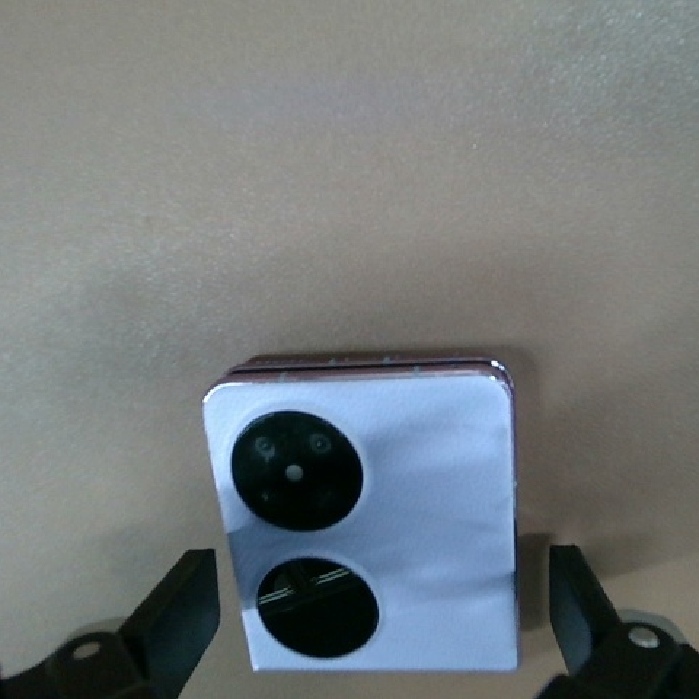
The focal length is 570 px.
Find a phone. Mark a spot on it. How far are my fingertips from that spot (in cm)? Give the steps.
Where the fingertips would meet: pixel (384, 556), depth ≈ 16.4 cm
Phone: pixel (364, 469), depth ≈ 13.0 cm
Ahead = object depth - fingertip depth = 13.0 - 16.4 = -3.4 cm
Right of the fingertips ≈ -0.2 cm
Down from the fingertips ≈ -3.2 cm
Distance = √(ahead² + right² + down²) = √((-3.4)² + (-0.2)² + (-3.2)²) = 4.7 cm
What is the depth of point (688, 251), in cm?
12.8
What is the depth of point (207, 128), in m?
0.130
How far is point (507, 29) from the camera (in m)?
0.119
